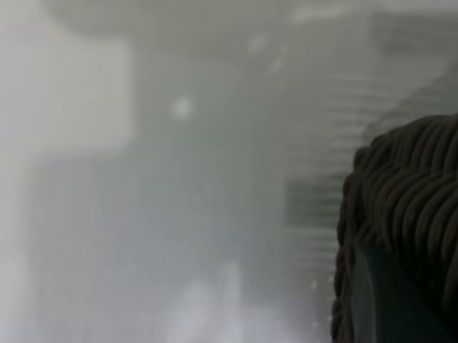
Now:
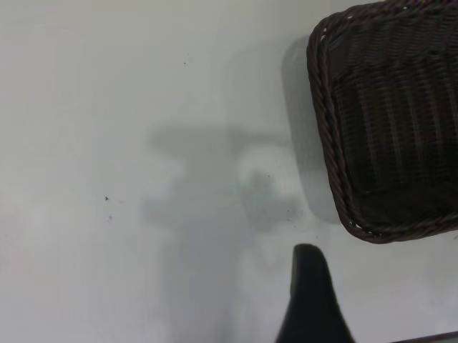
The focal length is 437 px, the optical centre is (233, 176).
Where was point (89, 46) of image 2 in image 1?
out of view
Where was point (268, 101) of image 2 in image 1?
[228, 117]
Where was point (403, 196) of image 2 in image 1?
out of view
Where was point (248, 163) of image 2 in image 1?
[148, 248]
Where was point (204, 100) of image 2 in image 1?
[64, 76]
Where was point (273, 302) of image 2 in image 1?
out of view
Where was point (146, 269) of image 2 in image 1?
out of view
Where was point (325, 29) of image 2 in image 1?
out of view
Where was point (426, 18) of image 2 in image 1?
out of view
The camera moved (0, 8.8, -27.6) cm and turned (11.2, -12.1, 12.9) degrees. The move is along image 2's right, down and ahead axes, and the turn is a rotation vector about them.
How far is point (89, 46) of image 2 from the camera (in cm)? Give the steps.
Match in image 1: out of view, so can't triangulate
Depth by eye ≈ 45.8 cm
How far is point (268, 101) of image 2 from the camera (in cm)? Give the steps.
Match in image 1: (228, 117)
Lens distortion: small
Without the rotation = (228, 117) rotated by (-11.2, 12.1, -12.9) degrees = (317, 194)
Disparity in y = 194 - 101 = 93 px
Pixels from centre = 194 - 176 = 18 px
Depth = (focal length × move down - pixels from centre × move ahead) / disparity = (437 × 8.8 - 18 × (-27.6)) / 93 = (3845.6 - (-496.8)) / 93 = 4342.4 / 93 = 46.7 cm
